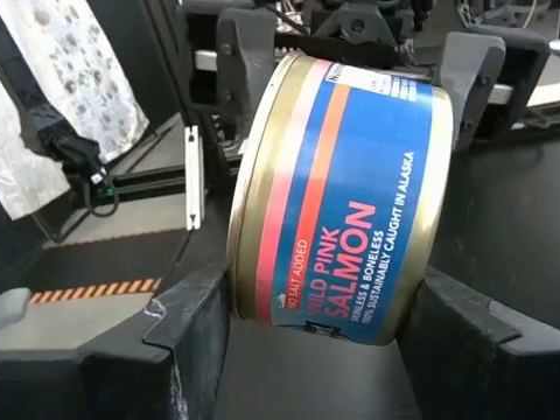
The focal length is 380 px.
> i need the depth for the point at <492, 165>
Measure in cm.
48.7
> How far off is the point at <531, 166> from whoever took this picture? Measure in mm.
464
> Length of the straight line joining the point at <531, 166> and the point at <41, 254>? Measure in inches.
101.4
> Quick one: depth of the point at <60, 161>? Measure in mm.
605
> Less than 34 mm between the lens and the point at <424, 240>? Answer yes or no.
no
